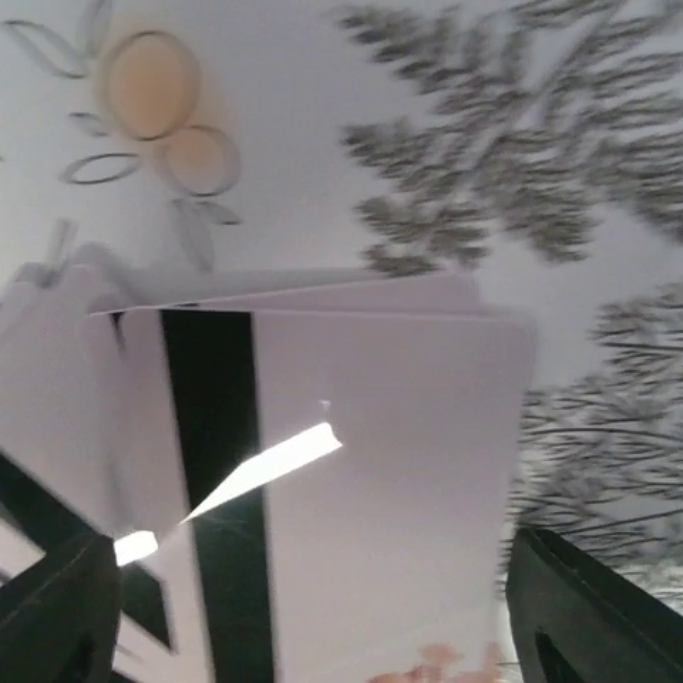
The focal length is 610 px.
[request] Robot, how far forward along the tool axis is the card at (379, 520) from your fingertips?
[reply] 0.5 centimeters.
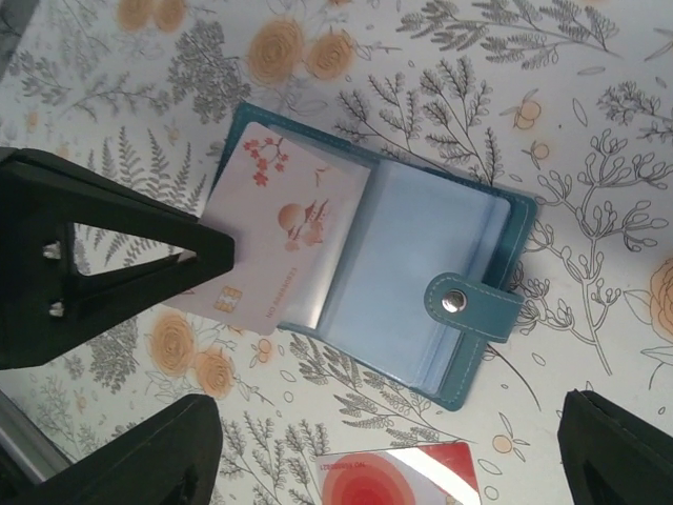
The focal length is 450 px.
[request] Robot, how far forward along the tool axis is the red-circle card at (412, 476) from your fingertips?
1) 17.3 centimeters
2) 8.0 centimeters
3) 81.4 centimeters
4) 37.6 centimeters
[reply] 2)
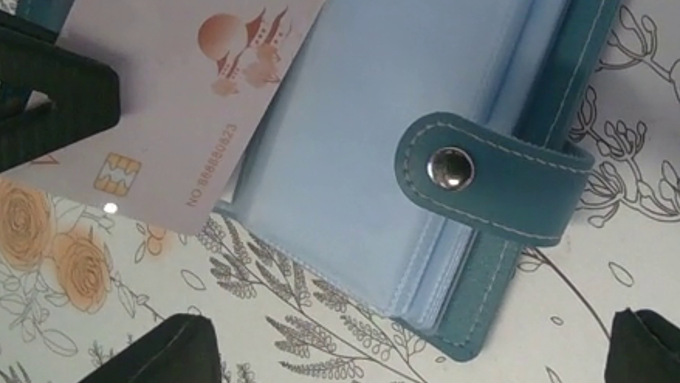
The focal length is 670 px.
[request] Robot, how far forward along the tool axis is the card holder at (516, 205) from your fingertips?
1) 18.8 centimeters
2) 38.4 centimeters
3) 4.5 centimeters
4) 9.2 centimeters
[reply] 3)
